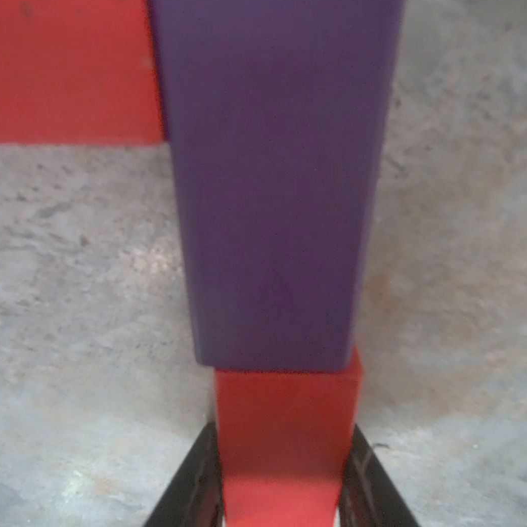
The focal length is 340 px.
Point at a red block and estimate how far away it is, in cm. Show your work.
Position in the image: (284, 416)
Opposite edges: (218, 445), (351, 437)
Span in pixels = sqrt((351 - 218)^2 + (445 - 437)^2) = 133 px
Real span ≈ 3.0 cm
Distance from the camera = focal length * real span / span in pixels = 340 * 3.0 / 133 = 7.7 cm
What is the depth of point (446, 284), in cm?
7.7
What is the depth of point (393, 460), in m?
0.105
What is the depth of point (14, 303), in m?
0.079
